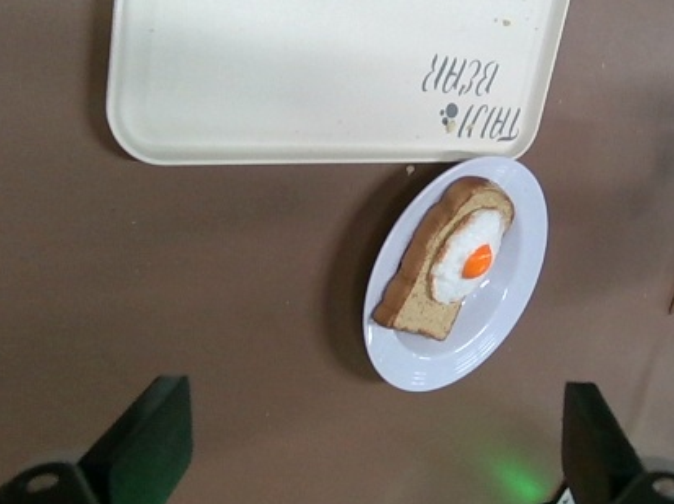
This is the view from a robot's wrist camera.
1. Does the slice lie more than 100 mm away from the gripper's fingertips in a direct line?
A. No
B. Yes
B
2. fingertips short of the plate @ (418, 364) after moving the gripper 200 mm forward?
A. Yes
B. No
A
